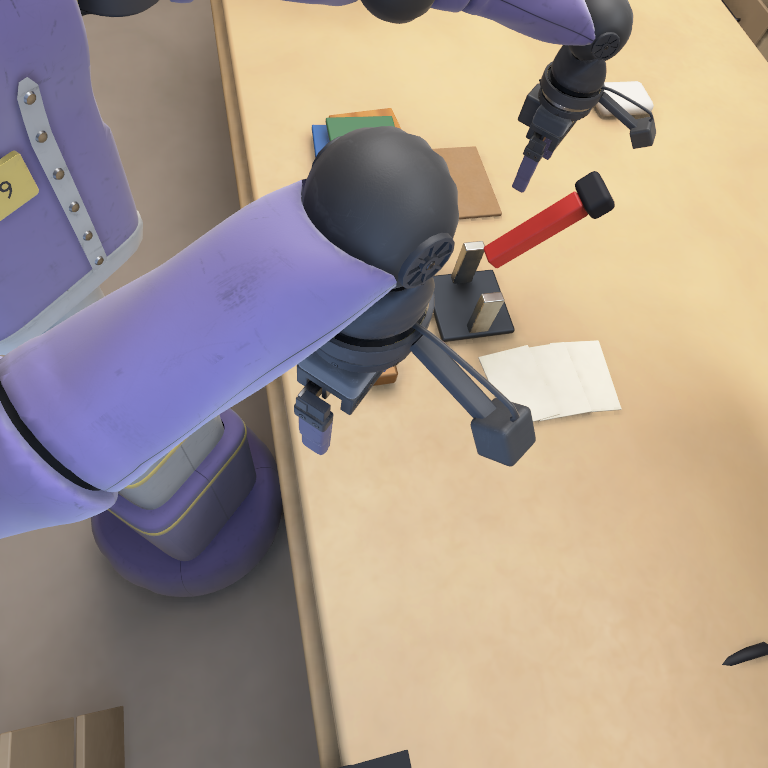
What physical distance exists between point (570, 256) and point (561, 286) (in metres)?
0.076

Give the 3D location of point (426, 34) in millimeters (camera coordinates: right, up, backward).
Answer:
(98, 802, -1296)

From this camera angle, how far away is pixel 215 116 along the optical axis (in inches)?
82.20

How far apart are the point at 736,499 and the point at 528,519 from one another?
0.340m

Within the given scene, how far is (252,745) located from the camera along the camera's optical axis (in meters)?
1.248

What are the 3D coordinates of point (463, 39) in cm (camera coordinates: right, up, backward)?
(18.4, 79.6, -130.5)

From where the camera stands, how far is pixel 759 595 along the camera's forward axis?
809 mm

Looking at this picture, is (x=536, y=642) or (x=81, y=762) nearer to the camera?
(x=536, y=642)

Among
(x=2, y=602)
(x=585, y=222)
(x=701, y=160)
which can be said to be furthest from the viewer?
(x=2, y=602)

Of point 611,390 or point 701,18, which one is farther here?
point 701,18

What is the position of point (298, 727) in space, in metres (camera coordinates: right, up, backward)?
(-0.193, -0.774, -1.273)

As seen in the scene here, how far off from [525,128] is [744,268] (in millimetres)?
519

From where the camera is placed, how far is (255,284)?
0.637 ft

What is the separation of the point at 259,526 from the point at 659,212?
1.076m

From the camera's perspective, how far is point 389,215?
20.4 cm

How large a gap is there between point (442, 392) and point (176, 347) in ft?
2.363

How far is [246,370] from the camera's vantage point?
203mm

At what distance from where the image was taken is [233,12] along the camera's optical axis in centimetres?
124.5

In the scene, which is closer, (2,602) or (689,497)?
(689,497)

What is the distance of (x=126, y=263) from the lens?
1759mm

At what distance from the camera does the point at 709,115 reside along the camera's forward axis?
129.3cm

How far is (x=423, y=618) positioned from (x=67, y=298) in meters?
0.561

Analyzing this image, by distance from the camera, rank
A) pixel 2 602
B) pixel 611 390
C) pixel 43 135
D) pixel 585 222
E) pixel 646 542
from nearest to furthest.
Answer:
pixel 43 135 → pixel 646 542 → pixel 611 390 → pixel 585 222 → pixel 2 602
